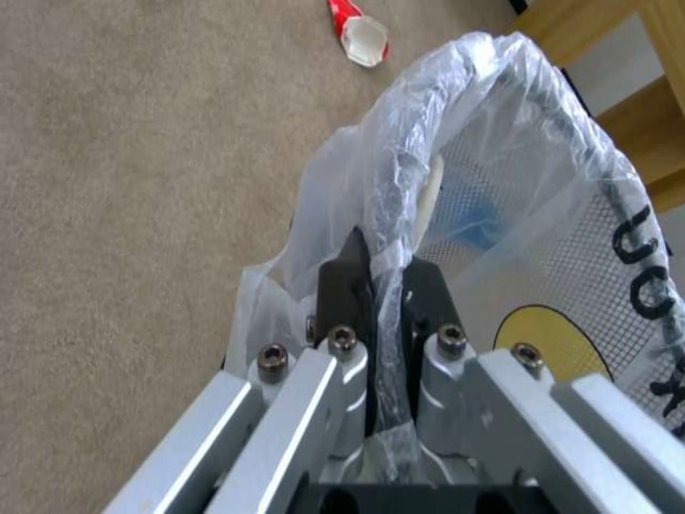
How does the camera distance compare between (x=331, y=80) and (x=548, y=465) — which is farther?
(x=331, y=80)

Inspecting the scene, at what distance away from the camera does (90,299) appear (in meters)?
0.35

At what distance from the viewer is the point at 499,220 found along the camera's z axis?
22.0cm

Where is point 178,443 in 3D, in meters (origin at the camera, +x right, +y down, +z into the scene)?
(-0.032, 0.027, 0.067)

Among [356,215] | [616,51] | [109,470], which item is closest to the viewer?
[356,215]

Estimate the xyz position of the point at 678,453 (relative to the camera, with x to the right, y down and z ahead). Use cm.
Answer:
(6.2, 2.7, 6.2)

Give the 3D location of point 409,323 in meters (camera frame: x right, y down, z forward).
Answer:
(0.020, 0.014, 0.102)

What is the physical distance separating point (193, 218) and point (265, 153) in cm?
13.9

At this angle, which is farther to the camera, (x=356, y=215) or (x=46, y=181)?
(x=46, y=181)

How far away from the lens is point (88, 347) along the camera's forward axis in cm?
33.9

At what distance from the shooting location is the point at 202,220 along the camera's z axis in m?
0.44

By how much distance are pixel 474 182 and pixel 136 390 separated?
356mm

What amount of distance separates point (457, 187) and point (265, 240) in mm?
333

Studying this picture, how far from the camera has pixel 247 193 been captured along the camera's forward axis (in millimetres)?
488

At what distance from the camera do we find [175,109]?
17.84 inches

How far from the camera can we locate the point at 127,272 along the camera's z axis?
374 mm

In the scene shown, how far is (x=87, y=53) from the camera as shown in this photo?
40.4 cm

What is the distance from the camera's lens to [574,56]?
1.05 metres

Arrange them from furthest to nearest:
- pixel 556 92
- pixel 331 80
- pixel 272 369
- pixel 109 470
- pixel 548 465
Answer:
pixel 331 80 > pixel 109 470 > pixel 556 92 > pixel 272 369 > pixel 548 465

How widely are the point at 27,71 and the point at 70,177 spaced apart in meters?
0.10

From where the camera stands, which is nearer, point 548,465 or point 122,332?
point 548,465

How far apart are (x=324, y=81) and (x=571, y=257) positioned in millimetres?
525

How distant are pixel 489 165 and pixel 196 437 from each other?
0.597 ft
